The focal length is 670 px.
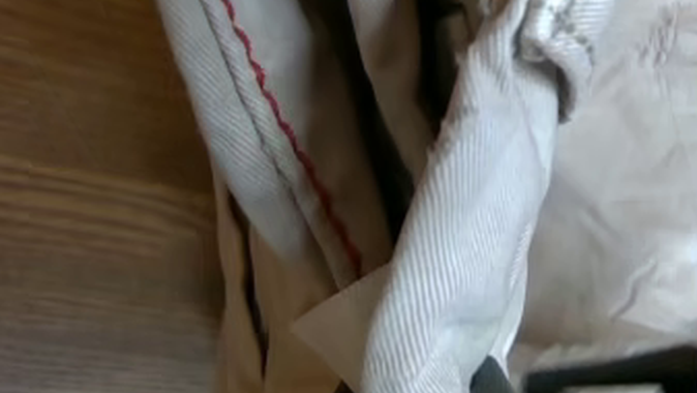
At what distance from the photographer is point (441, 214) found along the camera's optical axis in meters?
0.081

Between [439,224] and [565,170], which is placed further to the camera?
[565,170]

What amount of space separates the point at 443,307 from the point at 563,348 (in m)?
0.326

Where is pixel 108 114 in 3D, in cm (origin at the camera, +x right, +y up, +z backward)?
(-10.5, 3.7, -31.1)

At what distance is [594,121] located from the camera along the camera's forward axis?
1.252 ft

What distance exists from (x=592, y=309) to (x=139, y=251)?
0.830ft

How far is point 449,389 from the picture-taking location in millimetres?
73

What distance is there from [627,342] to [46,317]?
30.9cm

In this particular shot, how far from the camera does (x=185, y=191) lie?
324 millimetres

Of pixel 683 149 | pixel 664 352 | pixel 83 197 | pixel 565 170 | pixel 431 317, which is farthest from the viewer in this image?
pixel 683 149

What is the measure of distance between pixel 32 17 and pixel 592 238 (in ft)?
1.013

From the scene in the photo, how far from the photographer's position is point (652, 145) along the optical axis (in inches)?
15.64

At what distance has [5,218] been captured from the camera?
30.5cm

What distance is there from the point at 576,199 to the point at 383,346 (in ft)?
1.085

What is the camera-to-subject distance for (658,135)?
39.8 centimetres

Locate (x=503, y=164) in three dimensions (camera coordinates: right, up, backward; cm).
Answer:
(2.0, 0.4, -8.5)

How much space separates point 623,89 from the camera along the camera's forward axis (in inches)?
15.19

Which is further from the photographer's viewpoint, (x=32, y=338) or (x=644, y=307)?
(x=644, y=307)

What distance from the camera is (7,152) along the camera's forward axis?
302 millimetres

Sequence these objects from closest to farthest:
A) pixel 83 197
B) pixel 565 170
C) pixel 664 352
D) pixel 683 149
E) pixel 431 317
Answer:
pixel 431 317
pixel 664 352
pixel 83 197
pixel 565 170
pixel 683 149

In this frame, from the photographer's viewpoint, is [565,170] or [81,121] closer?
[81,121]

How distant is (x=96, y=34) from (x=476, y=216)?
26.7 centimetres

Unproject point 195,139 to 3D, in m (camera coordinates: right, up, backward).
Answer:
(-0.070, 0.027, -0.323)
